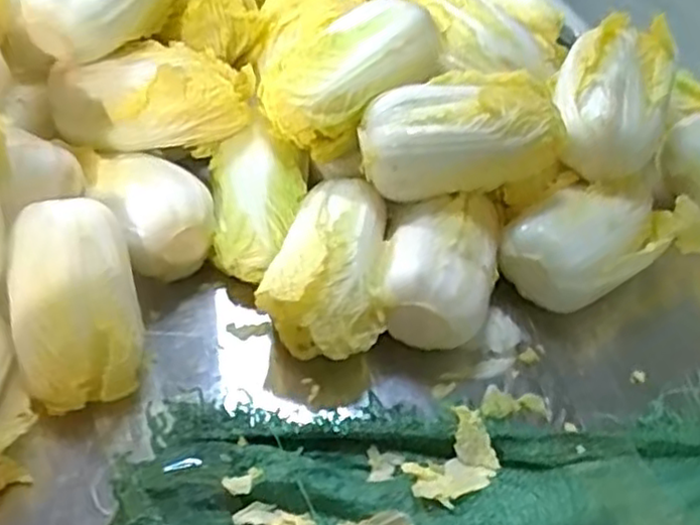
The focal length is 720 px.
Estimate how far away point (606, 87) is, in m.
0.481
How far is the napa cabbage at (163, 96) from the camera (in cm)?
49.3
